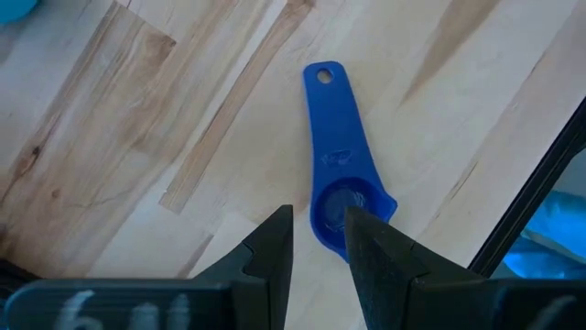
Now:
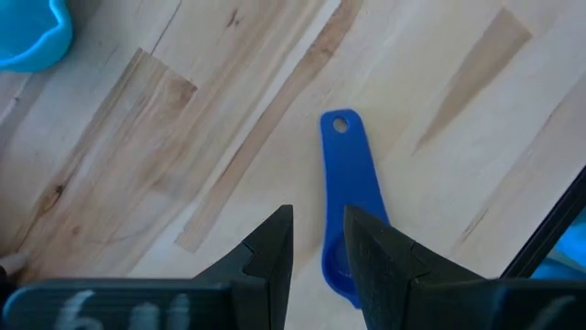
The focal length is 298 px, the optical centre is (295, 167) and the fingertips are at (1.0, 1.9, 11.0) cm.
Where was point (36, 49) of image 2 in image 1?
out of view
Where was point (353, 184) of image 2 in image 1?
[340, 135]
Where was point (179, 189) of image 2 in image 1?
[161, 148]
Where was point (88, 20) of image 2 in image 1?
out of view
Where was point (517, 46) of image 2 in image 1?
out of view
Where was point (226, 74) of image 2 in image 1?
[206, 27]
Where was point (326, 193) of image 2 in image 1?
[312, 145]
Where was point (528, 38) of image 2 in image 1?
out of view
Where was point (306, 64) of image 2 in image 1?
[287, 15]
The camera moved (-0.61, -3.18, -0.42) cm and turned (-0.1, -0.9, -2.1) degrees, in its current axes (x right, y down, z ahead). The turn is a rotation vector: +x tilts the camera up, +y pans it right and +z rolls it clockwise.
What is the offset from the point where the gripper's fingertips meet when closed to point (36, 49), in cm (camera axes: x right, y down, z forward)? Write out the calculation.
In image 1: out of view, so can't triangulate
Depth ~ 15.4 cm
Right of the camera ~ -13.6 cm
Down from the camera ~ -6.2 cm
From the fingertips = (right, down, depth) - fingertips = (-13.6, -6.2, 15.4) - (1.0, 1.9, 11.0) = (-14.6, -8.1, 4.4) cm
Between the fingers? no
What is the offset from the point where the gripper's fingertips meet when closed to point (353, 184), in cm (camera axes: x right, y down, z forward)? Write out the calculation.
In image 1: (340, 135)
Lens distortion: small
Without the rotation = (340, 135) rotated by (0.1, 0.9, 2.1) degrees = (346, 136)
Disparity in y = 136 - 184 = -48 px
Pixels from centre = 136 - 167 = -31 px
Depth = (focal length * move down - pixels from centre * move ahead) / disparity = (298 * (-3.18) - (-31) * (-0.42)) / (-48) = (-947.64 - 13.02) / (-48) = -960.66 / (-48) = 20.0 cm
Right of the camera = (x - centre x) * depth / focal length = (353 - 295) * 20.0 / 298 = 3.9 cm
Down from the camera = (y - centre y) * depth / focal length = (184 - 167) * 20.0 / 298 = 1.1 cm
From the fingertips = (right, down, depth) - fingertips = (3.9, 1.1, 20.0) - (1.0, 1.9, 11.0) = (2.9, -0.8, 9.0) cm
Between the fingers? no
